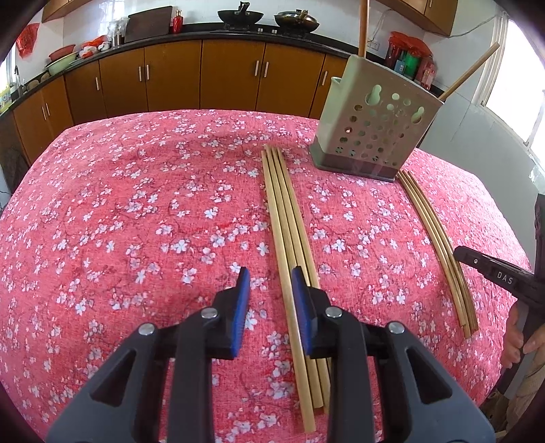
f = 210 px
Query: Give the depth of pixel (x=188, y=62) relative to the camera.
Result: Close to 37 inches.
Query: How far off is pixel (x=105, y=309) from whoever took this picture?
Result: It's 4 inches away.
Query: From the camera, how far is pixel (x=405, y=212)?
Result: It's about 9 inches away.
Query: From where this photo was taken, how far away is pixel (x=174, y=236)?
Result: The depth is 6 inches.
